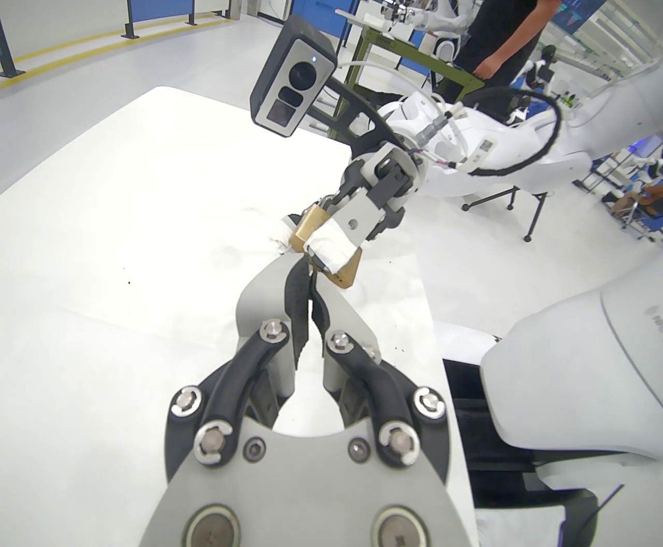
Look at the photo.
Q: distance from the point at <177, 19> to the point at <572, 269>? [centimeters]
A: Best guess: 536.4 centimeters.
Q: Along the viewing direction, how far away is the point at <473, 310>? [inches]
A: It's 54.5 inches away.
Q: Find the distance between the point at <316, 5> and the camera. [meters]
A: Estimated at 3.805 meters.
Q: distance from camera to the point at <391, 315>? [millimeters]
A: Maybe 340 millimeters.
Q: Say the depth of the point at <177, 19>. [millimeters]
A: Roughly 2932 millimeters from the viewpoint.
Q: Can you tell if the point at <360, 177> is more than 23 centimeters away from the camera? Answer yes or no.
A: no
